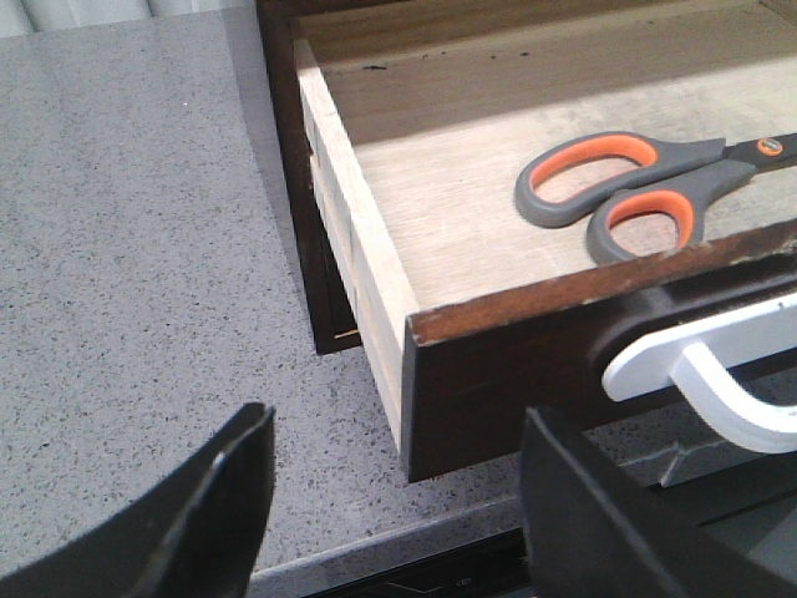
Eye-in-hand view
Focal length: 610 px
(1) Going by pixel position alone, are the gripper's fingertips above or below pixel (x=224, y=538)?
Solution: Above
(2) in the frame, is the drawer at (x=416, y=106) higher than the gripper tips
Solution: Yes
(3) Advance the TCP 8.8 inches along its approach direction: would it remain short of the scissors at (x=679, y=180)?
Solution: No
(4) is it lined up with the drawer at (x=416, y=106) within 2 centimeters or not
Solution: No
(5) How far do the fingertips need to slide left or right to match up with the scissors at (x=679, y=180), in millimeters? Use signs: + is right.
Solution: +125
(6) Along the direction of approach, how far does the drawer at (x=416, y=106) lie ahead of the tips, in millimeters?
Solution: 237
